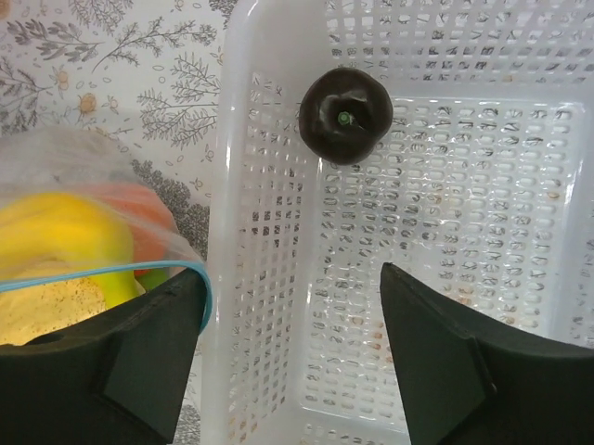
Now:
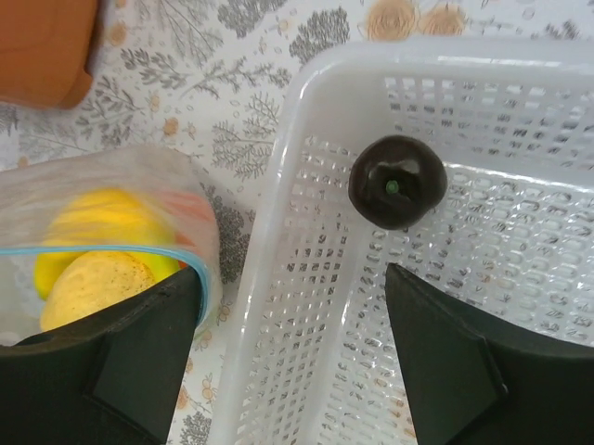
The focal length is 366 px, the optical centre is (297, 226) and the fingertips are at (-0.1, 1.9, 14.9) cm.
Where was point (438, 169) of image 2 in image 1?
[383, 95]
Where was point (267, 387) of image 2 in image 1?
[250, 360]
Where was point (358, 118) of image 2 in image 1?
[300, 55]
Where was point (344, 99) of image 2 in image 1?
[286, 32]
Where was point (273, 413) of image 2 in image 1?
[260, 384]
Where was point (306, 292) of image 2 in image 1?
[272, 255]
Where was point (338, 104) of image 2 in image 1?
[280, 38]
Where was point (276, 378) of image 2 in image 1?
[257, 349]
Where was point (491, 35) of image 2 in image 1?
out of view
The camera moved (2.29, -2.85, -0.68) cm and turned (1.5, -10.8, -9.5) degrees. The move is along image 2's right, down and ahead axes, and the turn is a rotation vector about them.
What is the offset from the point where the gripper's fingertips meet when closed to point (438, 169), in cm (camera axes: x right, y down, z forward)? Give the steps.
Match in image 1: (383, 95)
Lens distortion: small
Without the rotation = (383, 95) rotated by (-1.5, 10.8, 9.5) degrees = (480, 120)
Disparity in y = 120 − 169 = -49 px
Pixels from centre = 120 − 226 = -106 px
Depth = (focal length × move down − pixels from centre × move ahead) ÷ disparity = (366 × (-2.85) − (-106) × (-0.68)) ÷ (-49) = (-1043.1 − 72.08) ÷ (-49) = -1115.18 ÷ (-49) = 22.8 cm
Right of the camera = (x − centre x) × depth ÷ focal length = (438 − 297) × 22.8 ÷ 366 = 8.8 cm
Down from the camera = (y − centre y) × depth ÷ focal length = (169 − 226) × 22.8 ÷ 366 = -3.6 cm
Offset = (right, down, depth) − fingertips = (8.8, -3.6, 22.8) − (-0.1, 1.9, 14.9) = (8.9, -5.5, 7.9) cm
If I closed now, would that point be between the fingertips? no
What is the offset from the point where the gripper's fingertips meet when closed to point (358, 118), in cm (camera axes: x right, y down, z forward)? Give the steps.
Match in image 1: (300, 55)
Lens distortion: small
Without the rotation = (300, 55) rotated by (-1.5, 10.8, 9.5) degrees = (397, 71)
Disparity in y = 71 − 118 = -47 px
Pixels from centre = 71 − 226 = -155 px
Depth = (focal length × move down − pixels from centre × move ahead) ÷ disparity = (366 × (-2.85) − (-155) × (-0.68)) ÷ (-47) = (-1043.1 − 105.4) ÷ (-47) = -1148.5 ÷ (-47) = 24.4 cm
Right of the camera = (x − centre x) × depth ÷ focal length = (358 − 297) × 24.4 ÷ 366 = 4.1 cm
Down from the camera = (y − centre y) × depth ÷ focal length = (118 − 226) × 24.4 ÷ 366 = -7.2 cm
Offset = (right, down, depth) − fingertips = (4.1, -7.2, 24.4) − (-0.1, 1.9, 14.9) = (4.2, -9.1, 9.5) cm
If I closed now, would that point be between the fingertips? no
